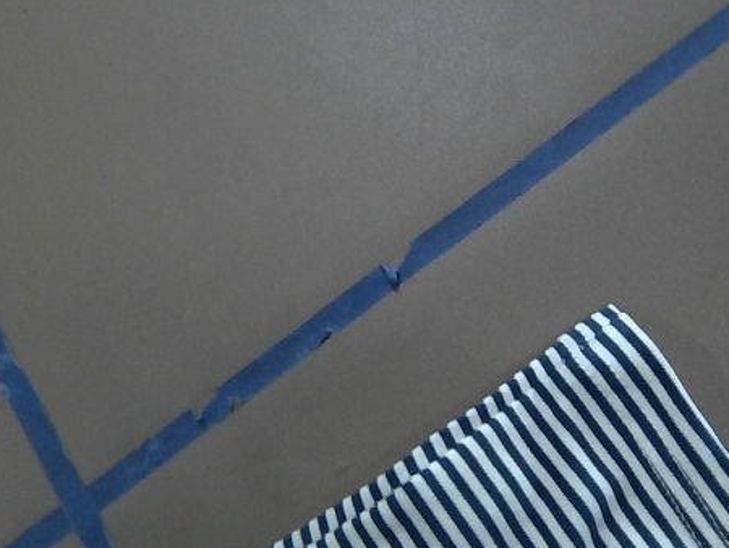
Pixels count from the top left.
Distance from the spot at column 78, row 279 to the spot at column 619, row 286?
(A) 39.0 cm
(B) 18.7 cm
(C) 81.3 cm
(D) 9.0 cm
(B) 18.7 cm
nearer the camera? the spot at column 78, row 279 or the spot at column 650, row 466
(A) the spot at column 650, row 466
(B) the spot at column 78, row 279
(A) the spot at column 650, row 466
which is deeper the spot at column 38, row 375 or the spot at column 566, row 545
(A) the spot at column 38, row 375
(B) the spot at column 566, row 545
(A) the spot at column 38, row 375
